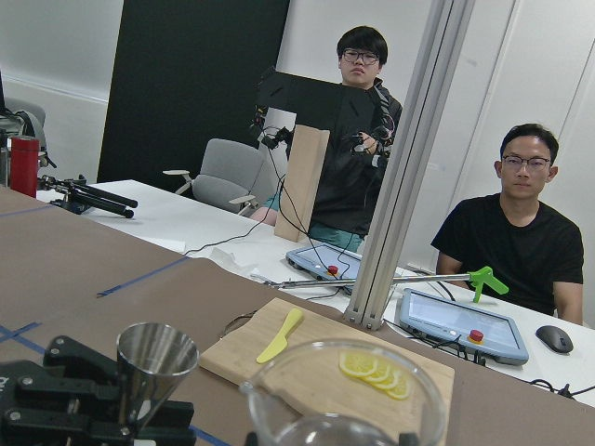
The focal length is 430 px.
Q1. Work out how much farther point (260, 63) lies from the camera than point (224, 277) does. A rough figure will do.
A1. ~177 cm

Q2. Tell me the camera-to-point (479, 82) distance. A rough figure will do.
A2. ~238 cm

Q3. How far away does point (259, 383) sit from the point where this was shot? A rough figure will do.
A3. ~22 cm

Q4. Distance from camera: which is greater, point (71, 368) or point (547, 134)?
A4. point (547, 134)

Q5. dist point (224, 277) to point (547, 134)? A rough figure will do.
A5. ~122 cm

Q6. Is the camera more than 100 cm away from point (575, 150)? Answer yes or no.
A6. yes

